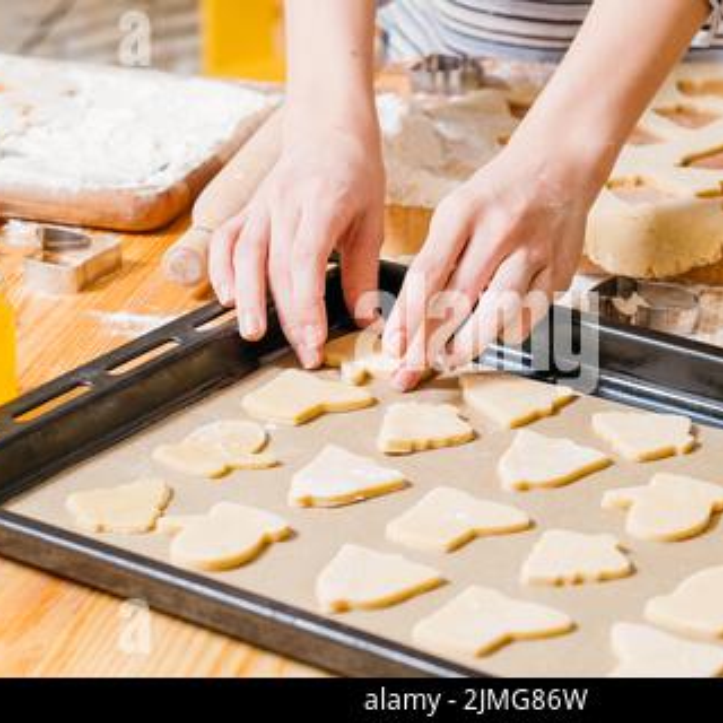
Depth reading at the bell-shaped dough cookie located at (486, 622), in metres? 1.05
In this photo, does the surface at (326, 385) lie less than 0.5 m from the point the shot was taken from? No
Judging by depth only, is the surface at (53, 274) nearer to the viewer than the surface at (247, 514)? No
what depth is the surface at (218, 127) at
Measure in metres. 1.50
